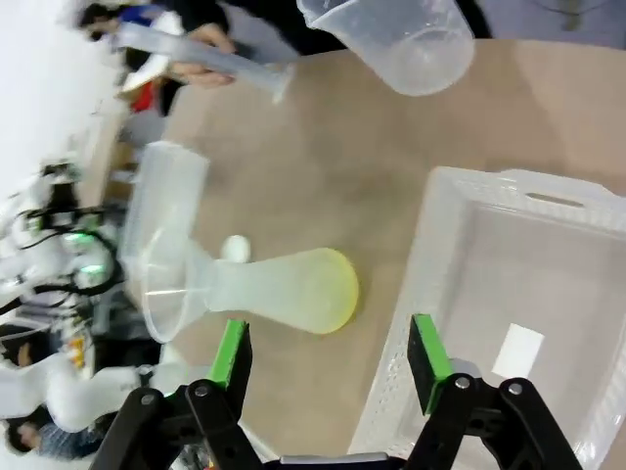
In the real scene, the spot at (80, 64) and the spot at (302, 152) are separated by 428.0 cm, point to point.
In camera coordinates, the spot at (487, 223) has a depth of 32.1 cm.
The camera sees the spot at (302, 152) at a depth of 51.0 cm.
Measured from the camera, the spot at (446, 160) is 35.9 cm away.
